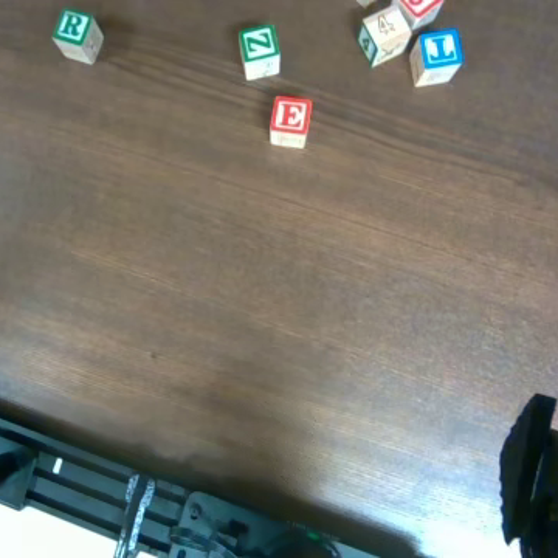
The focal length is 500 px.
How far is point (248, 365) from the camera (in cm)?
42.5
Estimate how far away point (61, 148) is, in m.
0.464
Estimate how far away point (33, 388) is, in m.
0.442
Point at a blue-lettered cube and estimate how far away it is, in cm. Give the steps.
Location: (434, 56)
Edges: (433, 33), (440, 82)
Size in the image = √((440 − 433)² + (82 − 33)²) = 49 px
Real size ≈ 3.9 cm
Distance from the camera = focal length × real size ÷ size in the image = 500 × 3.9 ÷ 49 = 39.8 cm
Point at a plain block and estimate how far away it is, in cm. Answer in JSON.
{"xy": [256, 39], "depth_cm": 42.3}
